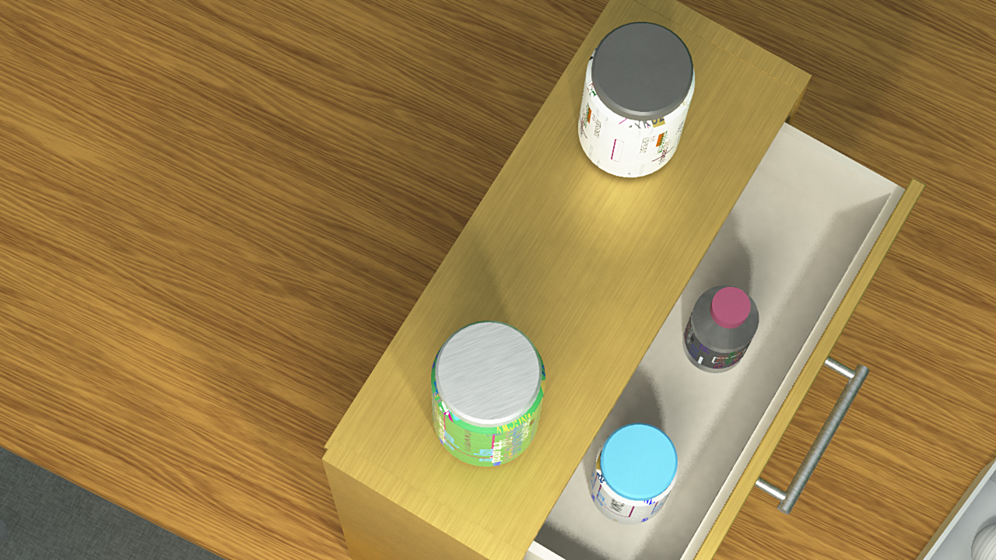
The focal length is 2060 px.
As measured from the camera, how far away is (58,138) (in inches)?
81.38

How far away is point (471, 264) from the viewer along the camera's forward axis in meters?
1.567

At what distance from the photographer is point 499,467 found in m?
1.521

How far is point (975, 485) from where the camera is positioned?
75.87 inches

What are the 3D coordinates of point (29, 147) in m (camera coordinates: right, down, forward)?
(-0.469, -0.133, 2.064)

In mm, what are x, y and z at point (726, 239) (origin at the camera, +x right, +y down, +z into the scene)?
(191, -34, 1725)

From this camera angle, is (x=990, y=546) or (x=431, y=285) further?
(x=990, y=546)

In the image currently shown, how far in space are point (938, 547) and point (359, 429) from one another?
694 mm

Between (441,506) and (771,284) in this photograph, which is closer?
(441,506)

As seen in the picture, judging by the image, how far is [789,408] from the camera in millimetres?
1558

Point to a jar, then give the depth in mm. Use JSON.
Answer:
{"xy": [487, 393], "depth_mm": 1400}

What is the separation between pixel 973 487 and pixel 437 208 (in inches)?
22.99

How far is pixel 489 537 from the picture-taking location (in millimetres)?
1505

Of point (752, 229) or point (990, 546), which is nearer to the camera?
point (752, 229)

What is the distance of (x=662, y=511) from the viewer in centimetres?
165.7

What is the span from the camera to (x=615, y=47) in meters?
1.482

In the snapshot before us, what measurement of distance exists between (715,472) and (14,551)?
131.7 centimetres

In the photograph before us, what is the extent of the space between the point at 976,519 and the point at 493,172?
580 mm
